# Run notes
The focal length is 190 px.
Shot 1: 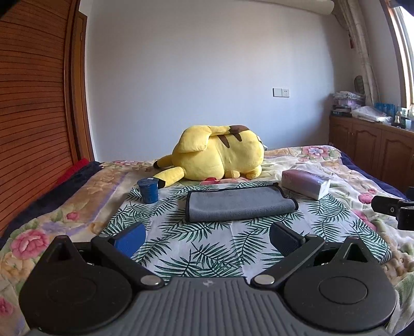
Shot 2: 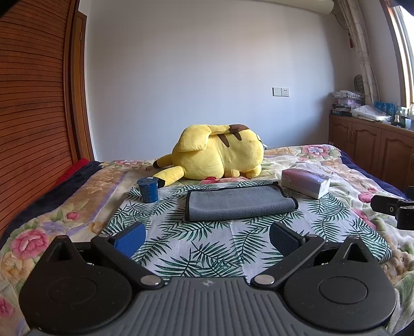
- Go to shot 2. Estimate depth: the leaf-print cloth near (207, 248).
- 14.4 in
